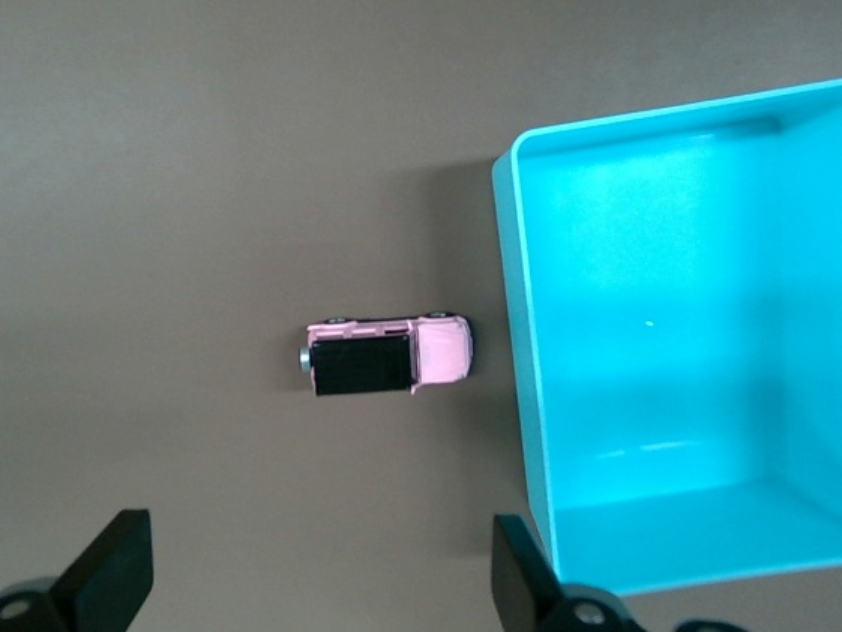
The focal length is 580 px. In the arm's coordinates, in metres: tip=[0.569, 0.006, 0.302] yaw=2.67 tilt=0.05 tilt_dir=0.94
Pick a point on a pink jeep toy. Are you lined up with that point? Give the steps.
Pink jeep toy: at (372, 355)
Spot straight below the gripper: (349, 336)
Error right in the image ≈ 0.017 m
Error up in the image ≈ -0.014 m
Image right, in the arm's axes = (cos(yaw), sin(yaw)) = (cos(2.67), sin(2.67)) = (-0.891, 0.454)
Image up, in the arm's axes = (-sin(yaw), cos(yaw)) = (-0.454, -0.891)
Move = error right * image right + error up * image up = 0.017 * (-0.891, 0.454) + (-0.014) * (-0.454, -0.891) = (-0.009, 0.020) m
Goal = tip + move = (0.569, 0.006) + (-0.009, 0.020) = (0.560, 0.026) m
Length of the move = sqrt((-0.009)^2 + 0.020^2) = 0.022 m
Lined up (within 0.02 m)? 0.022 >= 0.02, so no
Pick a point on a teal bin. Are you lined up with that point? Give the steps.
Teal bin: at (670, 234)
Spot straight below the gripper: (349, 336)
Error right in the image ≈ 0.251 m
Error up in the image ≈ 0.070 m
Image right, in the arm's axes = (cos(yaw), sin(yaw)) = (cos(2.67), sin(2.67)) = (-0.891, 0.454)
Image up, in the arm's axes = (-sin(yaw), cos(yaw)) = (-0.454, -0.891)
Move = error right * image right + error up * image up = 0.251 * (-0.891, 0.454) + 0.070 * (-0.454, -0.891) = (-0.255, 0.052) m
Goal = tip + move = (0.569, 0.006) + (-0.255, 0.052) = (0.314, 0.058) m
Length of the move = sqrt((-0.255)^2 + 0.052^2) = 0.260 m
Lined up (within 0.02 m)? 0.260 >= 0.02, so no
